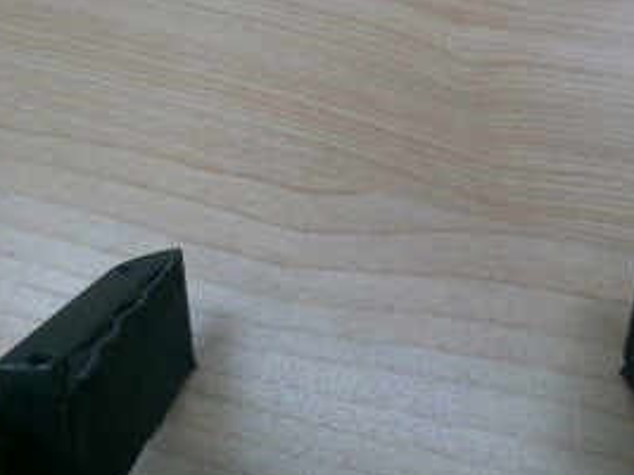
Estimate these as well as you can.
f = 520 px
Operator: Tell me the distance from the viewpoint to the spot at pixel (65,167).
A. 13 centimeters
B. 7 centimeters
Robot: A
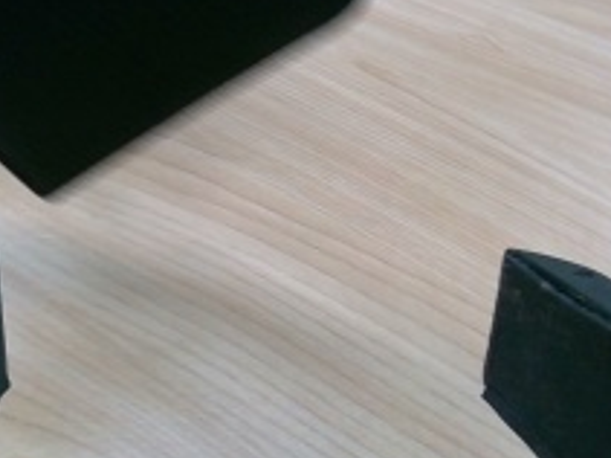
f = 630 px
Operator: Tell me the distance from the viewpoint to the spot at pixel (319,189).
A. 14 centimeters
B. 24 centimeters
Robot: B
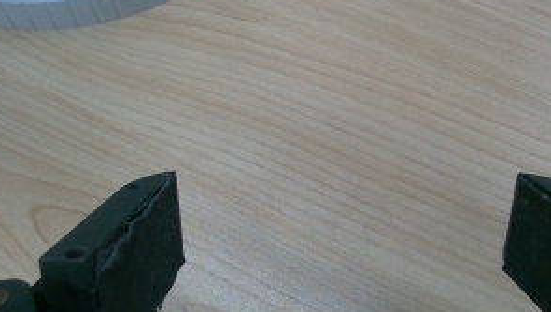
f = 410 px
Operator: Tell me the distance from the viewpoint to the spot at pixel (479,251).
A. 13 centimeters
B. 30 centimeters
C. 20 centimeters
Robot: A
